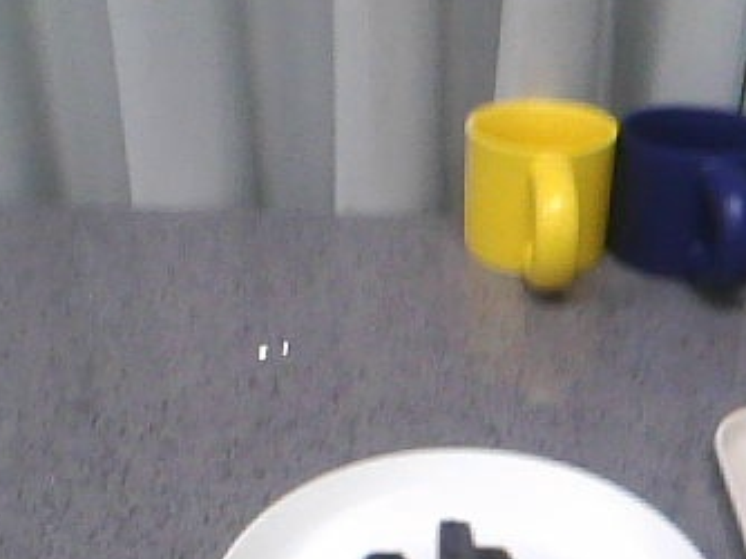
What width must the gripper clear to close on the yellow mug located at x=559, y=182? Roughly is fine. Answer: 3 inches.
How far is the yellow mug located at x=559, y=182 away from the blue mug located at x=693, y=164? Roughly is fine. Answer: 3 inches.
